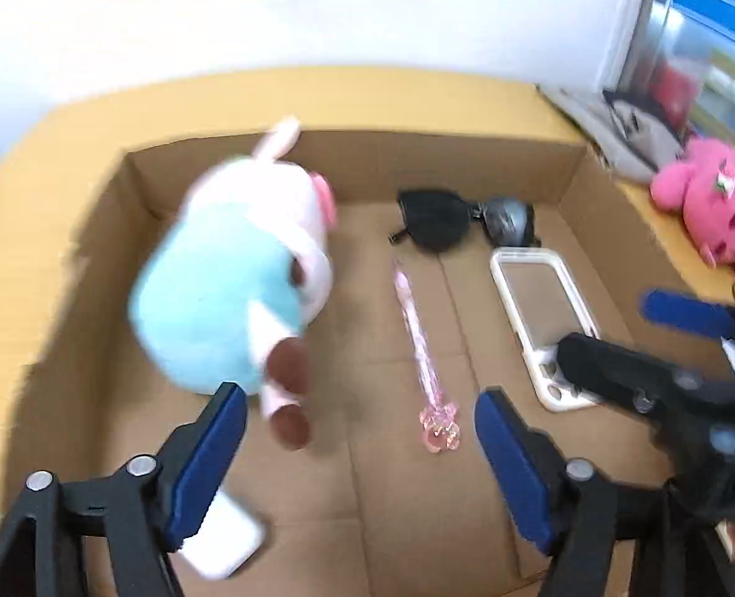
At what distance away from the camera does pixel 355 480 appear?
21.6 cm

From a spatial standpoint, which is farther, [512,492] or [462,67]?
[462,67]

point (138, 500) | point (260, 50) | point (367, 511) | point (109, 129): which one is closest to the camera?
point (138, 500)

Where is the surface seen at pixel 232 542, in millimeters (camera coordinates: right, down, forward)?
(-76, 141, 178)

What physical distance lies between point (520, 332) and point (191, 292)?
0.239m

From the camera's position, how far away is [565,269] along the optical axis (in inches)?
13.27

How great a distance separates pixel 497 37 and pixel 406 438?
0.828 m

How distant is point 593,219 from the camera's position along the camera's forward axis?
1.162ft

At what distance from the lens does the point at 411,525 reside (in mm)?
199

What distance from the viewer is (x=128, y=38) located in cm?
53.5

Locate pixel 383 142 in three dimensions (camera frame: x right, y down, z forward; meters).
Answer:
(0.015, -0.146, 0.337)

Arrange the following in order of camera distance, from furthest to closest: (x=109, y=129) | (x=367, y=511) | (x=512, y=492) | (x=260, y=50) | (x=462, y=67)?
(x=462, y=67)
(x=260, y=50)
(x=109, y=129)
(x=367, y=511)
(x=512, y=492)

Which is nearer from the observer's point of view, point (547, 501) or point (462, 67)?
point (547, 501)

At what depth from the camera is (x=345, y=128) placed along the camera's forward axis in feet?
1.056

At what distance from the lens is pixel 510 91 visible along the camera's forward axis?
69.3 cm

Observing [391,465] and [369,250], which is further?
[369,250]

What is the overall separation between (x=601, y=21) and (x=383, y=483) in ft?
3.388

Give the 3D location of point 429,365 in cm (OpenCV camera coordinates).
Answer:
(4.4, 4.8, 27.0)

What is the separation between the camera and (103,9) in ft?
1.514

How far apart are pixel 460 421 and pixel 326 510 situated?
4.14 inches

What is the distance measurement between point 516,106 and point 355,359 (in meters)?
0.625

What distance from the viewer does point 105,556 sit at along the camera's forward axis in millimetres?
159

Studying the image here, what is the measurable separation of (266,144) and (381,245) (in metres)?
0.139
